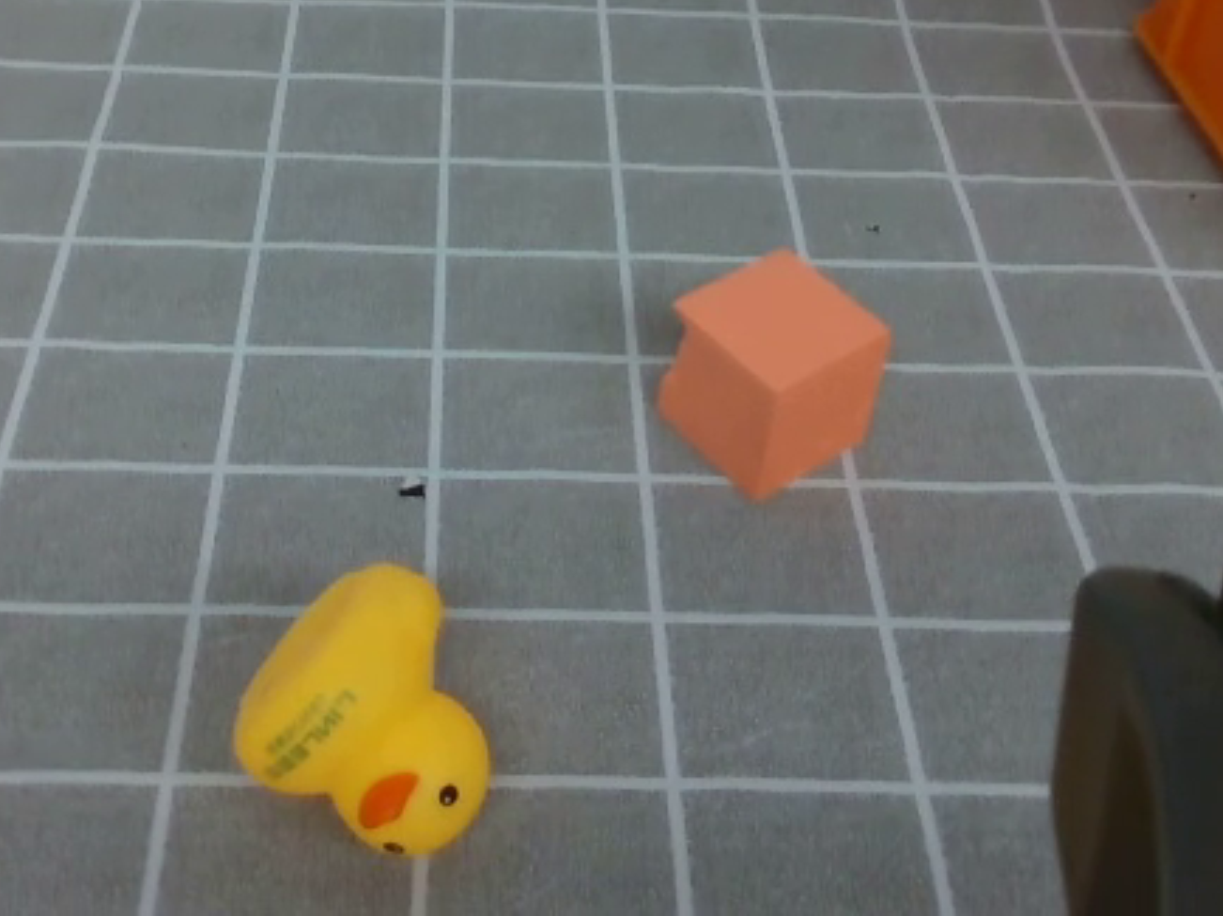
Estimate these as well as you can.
Operator: Can I get the width of the yellow rubber duck at (342,720)?
(A) 1.8 inches
(B) 3.8 inches
(C) 8.3 inches
(D) 17.9 inches
Robot: A
Operator: Depth estimate for the yellow rubber duck at (342,720), please.
(A) 2.9 inches
(B) 5.9 inches
(C) 1.5 inches
(D) 11.8 inches
Robot: D
